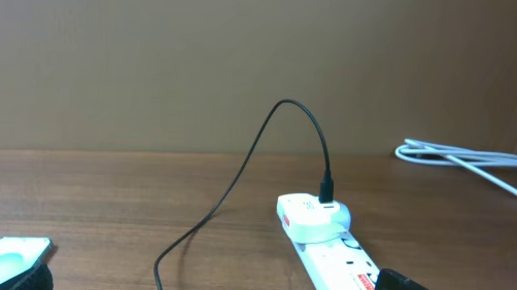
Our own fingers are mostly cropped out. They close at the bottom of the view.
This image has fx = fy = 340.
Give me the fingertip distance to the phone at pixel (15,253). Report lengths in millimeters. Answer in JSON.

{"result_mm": 360}

